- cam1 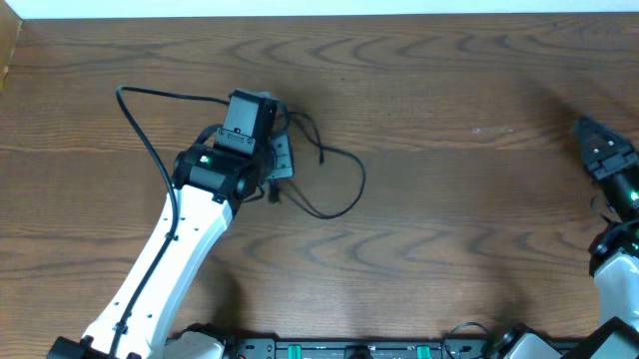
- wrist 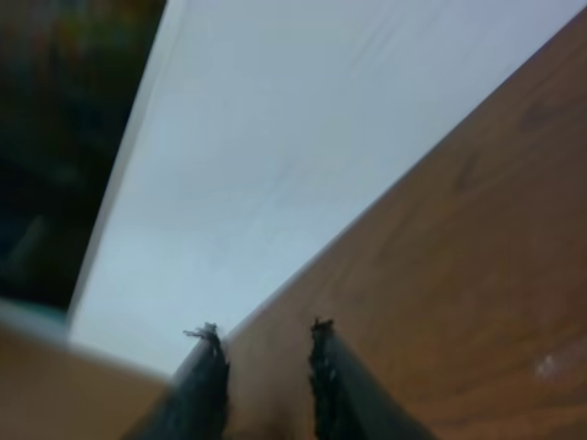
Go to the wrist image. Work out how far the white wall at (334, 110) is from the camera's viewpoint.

Approximately 0.515 metres.

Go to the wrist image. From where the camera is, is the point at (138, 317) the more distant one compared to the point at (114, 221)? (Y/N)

Y.

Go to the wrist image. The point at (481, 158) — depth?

Approximately 0.444 metres.

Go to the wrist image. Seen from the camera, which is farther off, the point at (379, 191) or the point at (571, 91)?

The point at (379, 191).

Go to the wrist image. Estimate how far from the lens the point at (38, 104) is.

Approximately 1.020 metres.

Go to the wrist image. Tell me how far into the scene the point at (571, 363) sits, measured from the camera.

Approximately 0.283 metres.

